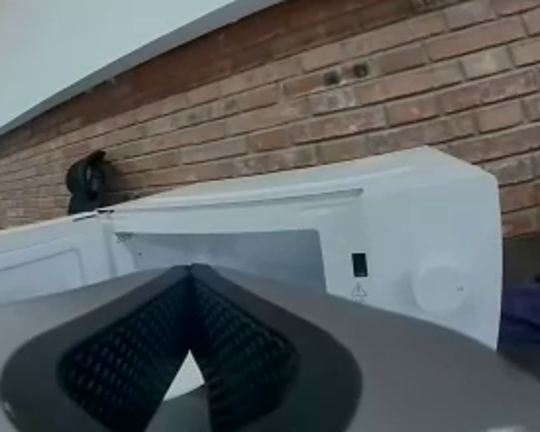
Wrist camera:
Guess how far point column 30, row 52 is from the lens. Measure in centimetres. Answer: around 94.8 cm
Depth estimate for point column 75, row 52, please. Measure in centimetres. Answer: around 82.6 cm
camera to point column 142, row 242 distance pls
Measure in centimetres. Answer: around 43.3 cm
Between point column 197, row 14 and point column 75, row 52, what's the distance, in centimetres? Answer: around 58.5 cm
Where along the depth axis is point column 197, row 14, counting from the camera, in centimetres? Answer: around 62.6 cm
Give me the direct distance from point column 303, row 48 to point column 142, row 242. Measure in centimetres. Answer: around 60.3 cm
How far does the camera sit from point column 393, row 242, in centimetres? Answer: around 24.2 cm
